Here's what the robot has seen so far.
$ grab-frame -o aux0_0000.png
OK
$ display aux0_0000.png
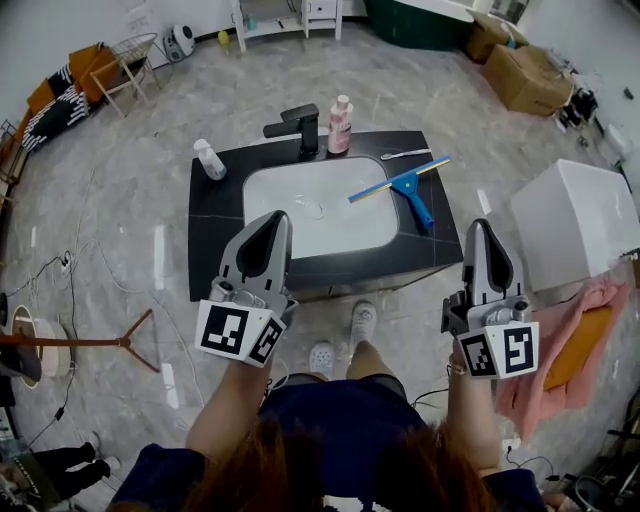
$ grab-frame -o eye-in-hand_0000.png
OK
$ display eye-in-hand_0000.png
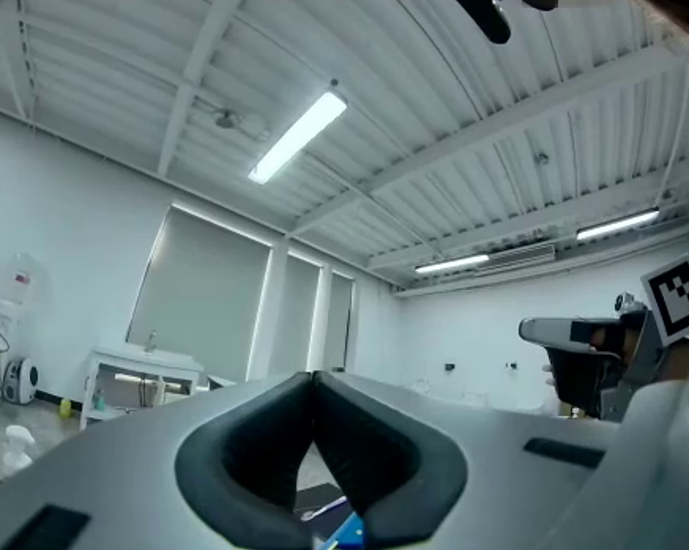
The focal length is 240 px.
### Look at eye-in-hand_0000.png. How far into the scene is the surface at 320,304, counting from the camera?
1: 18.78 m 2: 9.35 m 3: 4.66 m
3

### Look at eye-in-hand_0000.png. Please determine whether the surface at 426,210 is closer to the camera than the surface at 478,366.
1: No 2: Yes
2

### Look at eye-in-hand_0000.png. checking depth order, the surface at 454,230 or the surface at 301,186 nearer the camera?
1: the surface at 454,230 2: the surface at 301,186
2

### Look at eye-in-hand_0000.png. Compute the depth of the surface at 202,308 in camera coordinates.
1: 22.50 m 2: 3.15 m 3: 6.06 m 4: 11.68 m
2

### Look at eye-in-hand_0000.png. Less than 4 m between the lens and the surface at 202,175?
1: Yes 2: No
1

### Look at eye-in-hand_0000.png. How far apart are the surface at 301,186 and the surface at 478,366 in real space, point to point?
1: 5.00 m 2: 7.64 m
1

